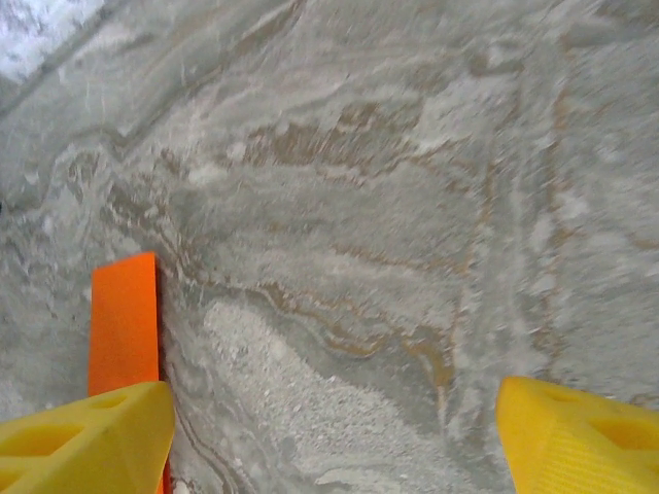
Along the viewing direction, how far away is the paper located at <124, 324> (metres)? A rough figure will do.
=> 0.31 metres
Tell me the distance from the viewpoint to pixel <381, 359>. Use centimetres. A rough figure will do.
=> 21 centimetres
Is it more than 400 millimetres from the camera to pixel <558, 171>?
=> No
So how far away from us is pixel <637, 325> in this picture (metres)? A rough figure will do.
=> 0.16 metres
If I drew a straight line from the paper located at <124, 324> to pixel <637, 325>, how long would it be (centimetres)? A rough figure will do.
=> 32 centimetres
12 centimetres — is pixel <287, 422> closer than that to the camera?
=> No
